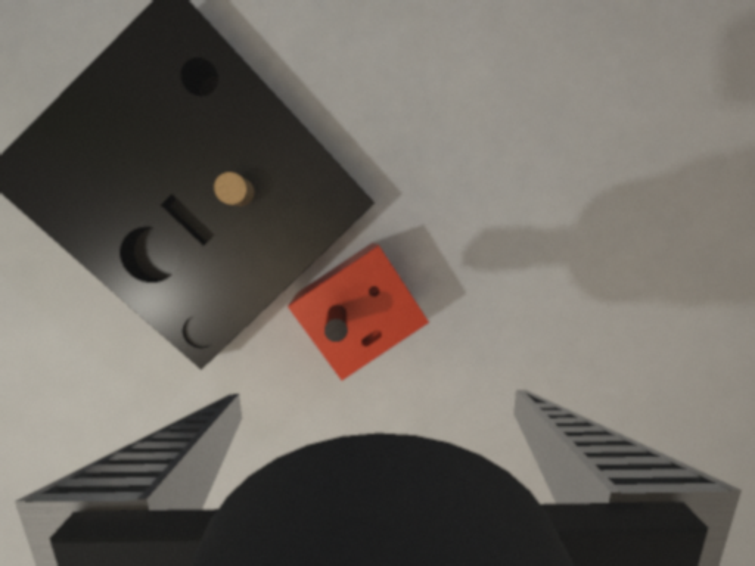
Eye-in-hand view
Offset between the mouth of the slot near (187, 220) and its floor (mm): 12
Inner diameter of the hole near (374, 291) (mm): 6
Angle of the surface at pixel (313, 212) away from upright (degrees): 90
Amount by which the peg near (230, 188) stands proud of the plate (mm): 17
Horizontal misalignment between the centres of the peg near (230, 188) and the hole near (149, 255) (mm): 62
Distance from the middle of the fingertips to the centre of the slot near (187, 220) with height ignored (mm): 110
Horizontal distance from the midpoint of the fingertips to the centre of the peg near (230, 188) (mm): 97
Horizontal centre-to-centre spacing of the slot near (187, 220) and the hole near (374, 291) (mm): 110
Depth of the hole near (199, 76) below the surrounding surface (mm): 26
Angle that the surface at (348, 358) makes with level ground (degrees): 0
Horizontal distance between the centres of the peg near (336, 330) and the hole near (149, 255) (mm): 109
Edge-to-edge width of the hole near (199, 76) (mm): 19
